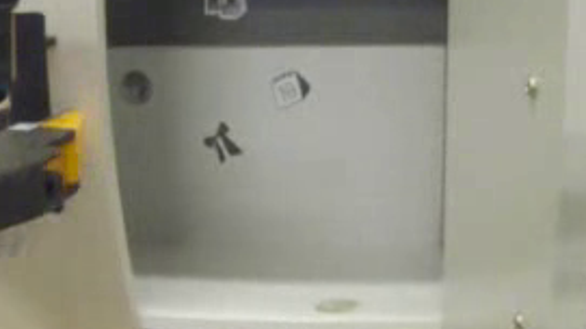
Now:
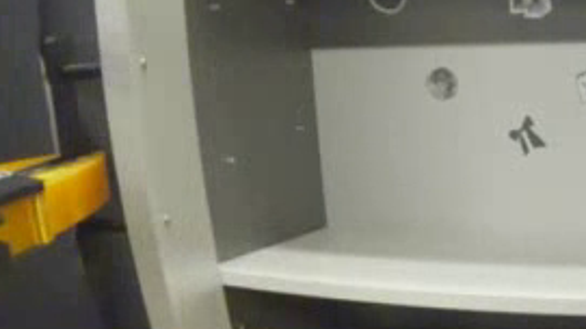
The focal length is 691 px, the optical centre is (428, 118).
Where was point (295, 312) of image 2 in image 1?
out of view
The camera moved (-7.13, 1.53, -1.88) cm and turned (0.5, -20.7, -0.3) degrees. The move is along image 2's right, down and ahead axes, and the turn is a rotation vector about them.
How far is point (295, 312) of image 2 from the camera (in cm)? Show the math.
Match in image 1: out of view, so can't triangulate
Estimated depth ~ 77.9 cm
